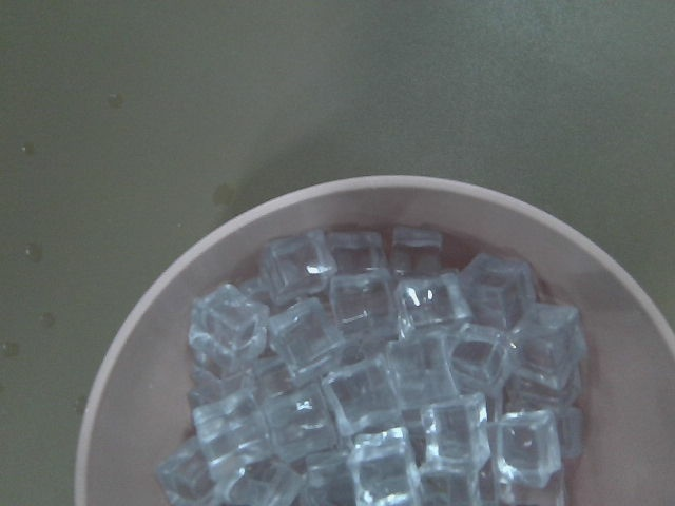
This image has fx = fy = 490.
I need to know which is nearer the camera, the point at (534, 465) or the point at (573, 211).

point at (534, 465)

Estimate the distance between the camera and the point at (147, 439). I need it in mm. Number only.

187

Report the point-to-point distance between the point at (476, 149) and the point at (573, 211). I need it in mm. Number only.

58

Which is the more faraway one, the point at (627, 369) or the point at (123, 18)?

point at (123, 18)

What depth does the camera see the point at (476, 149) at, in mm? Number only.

246

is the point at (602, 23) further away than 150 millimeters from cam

Yes

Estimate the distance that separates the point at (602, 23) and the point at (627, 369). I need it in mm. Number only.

174

